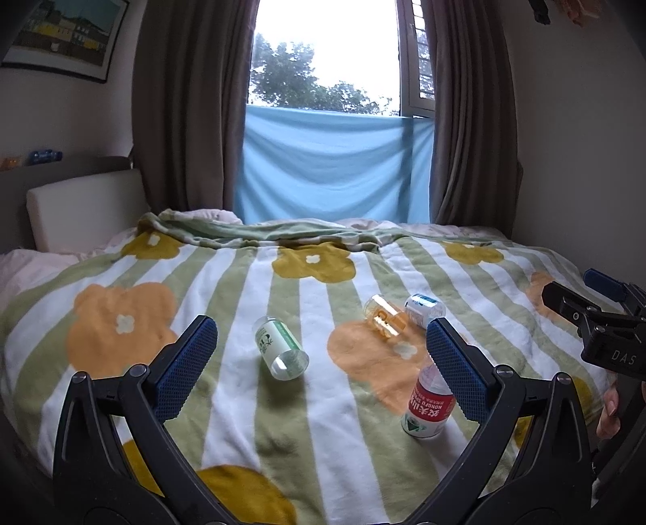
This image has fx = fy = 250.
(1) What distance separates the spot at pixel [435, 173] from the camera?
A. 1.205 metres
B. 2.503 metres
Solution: A
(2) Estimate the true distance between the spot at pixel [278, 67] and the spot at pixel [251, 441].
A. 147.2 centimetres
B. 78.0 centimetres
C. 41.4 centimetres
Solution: A
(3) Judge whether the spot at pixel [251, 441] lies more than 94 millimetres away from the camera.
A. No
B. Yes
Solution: B
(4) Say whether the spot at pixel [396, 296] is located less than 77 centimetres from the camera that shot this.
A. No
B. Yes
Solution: B
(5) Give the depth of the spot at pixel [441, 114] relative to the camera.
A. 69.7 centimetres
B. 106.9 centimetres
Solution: B
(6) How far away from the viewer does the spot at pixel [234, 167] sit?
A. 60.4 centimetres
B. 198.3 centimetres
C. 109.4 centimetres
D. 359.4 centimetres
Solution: C
